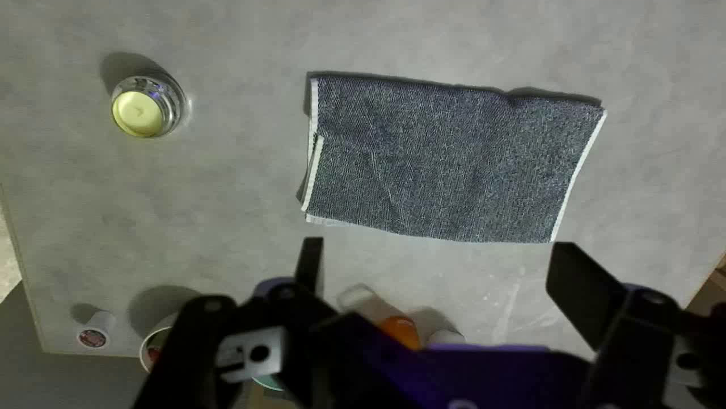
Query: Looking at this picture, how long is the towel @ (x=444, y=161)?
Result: Estimated 417 mm.
